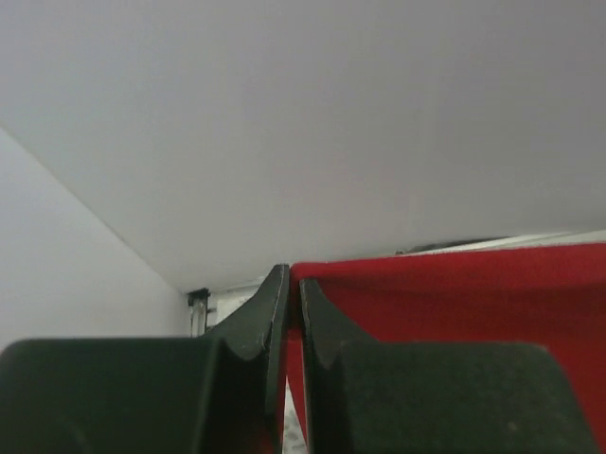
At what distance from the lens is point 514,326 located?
0.16 m

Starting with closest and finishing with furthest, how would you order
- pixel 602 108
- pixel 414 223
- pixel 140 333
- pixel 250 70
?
pixel 250 70
pixel 602 108
pixel 140 333
pixel 414 223

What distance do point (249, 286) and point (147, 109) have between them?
1.194ft

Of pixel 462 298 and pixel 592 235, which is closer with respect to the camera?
pixel 462 298

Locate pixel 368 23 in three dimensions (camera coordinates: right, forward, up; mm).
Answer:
(56, 280, 158)

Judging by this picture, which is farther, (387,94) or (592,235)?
(592,235)

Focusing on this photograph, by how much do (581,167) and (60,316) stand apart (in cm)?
58.7

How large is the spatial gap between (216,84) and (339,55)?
0.340 ft

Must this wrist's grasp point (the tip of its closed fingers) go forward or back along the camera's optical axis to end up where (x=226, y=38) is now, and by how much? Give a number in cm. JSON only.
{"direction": "forward", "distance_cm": 12.6}

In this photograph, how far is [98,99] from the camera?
0.30 metres

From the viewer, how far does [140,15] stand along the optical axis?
251 millimetres

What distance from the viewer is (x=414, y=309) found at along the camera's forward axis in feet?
0.50

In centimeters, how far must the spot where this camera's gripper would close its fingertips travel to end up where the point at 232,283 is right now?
47.7

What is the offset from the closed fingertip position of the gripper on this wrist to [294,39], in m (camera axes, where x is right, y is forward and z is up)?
(0.001, 0.134, 0.165)

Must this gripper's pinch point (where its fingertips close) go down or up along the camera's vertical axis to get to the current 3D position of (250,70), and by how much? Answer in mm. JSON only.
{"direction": "up", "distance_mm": 148}

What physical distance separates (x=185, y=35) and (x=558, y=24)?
0.29 m

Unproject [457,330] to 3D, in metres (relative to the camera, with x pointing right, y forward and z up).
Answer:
(0.069, 0.158, -0.043)

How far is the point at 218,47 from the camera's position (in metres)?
0.28

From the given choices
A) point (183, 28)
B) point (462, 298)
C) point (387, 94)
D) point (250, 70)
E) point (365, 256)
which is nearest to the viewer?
point (462, 298)

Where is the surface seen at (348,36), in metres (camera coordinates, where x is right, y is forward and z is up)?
(0.042, 0.287, 0.151)

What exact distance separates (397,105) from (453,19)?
83 millimetres

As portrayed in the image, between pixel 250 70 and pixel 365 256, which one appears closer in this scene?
pixel 250 70

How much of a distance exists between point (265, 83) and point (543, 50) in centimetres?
24.0

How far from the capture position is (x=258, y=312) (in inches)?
3.75

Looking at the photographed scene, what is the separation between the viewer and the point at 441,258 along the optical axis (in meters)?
0.14

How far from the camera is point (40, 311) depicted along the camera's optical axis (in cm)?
29.9

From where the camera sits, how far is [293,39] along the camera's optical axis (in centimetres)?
28.3
